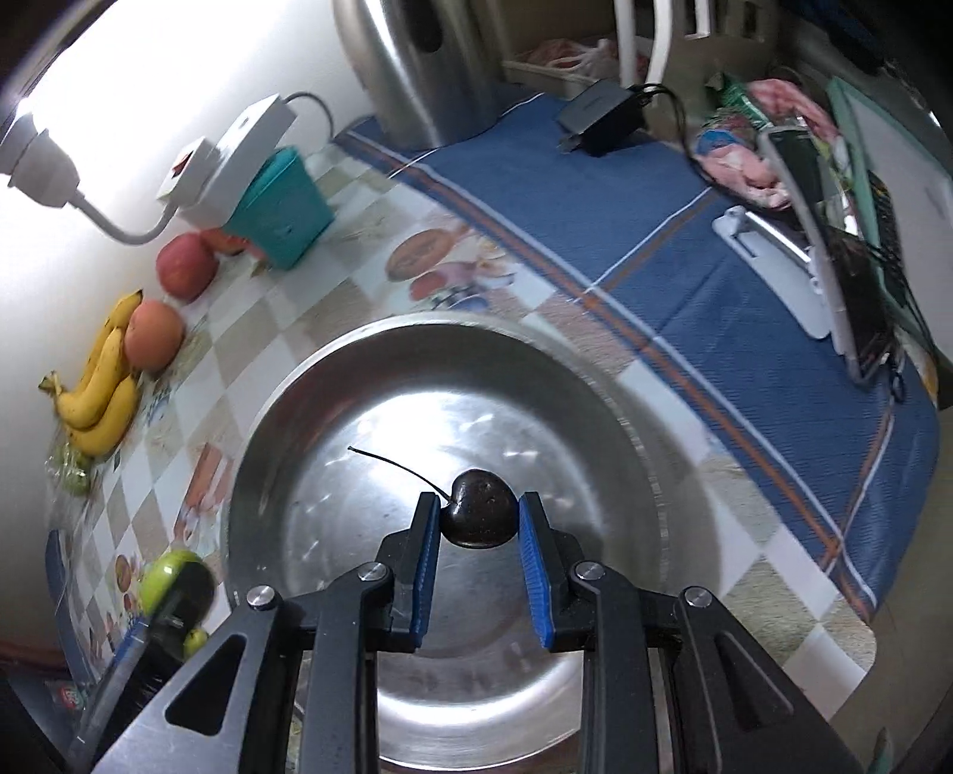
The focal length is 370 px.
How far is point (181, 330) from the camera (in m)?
0.283
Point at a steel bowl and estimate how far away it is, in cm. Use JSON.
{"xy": [445, 393], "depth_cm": 19.8}
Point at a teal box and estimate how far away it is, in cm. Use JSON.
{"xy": [283, 211], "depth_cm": 22.9}
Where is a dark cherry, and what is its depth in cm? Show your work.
Location: (481, 514)
Edge pixels: (479, 469), (479, 548)
Apparent size = 548 - 469 = 79 px
Physical size ~ 2.7 cm
Depth = focal length * physical size / apparent size = 370 * 2.7 / 79 = 12.6 cm
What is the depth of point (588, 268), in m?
0.207
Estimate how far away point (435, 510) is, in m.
0.112
